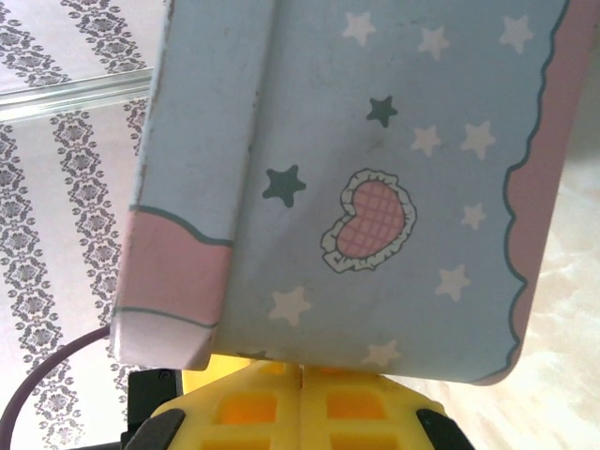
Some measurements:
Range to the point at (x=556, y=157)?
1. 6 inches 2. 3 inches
2.
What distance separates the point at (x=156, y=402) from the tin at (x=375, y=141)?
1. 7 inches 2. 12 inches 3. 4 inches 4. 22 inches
1.
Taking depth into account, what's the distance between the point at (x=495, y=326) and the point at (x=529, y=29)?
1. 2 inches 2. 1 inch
1.
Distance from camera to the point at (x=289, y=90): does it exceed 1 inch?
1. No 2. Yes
2.
